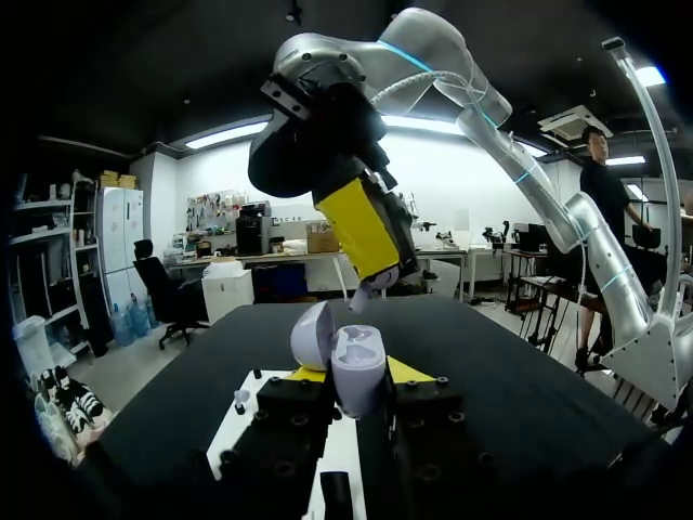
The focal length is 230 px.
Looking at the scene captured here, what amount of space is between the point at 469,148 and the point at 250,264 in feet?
11.984

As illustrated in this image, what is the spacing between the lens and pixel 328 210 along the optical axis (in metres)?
0.095

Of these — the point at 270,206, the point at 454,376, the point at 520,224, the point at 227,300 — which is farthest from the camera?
the point at 520,224

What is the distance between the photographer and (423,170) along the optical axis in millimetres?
3002

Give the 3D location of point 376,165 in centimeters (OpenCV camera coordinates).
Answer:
(1.0, -7.6, 14.8)

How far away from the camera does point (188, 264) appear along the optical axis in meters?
2.335

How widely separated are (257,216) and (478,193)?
3.158 m

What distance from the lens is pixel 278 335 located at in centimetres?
45.8

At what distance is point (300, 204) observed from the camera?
294.2 cm

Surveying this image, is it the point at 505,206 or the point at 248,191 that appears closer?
the point at 248,191

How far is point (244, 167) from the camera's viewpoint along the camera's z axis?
2.786 metres

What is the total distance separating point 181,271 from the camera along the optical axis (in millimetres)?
2742

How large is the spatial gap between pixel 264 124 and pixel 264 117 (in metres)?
0.108

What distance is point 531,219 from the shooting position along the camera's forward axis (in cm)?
319.7

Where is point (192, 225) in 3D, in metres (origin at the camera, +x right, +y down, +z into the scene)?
(-2.676, -0.741, 2.808)

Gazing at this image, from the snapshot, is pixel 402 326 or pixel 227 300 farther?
pixel 227 300

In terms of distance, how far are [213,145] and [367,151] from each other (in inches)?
156.70
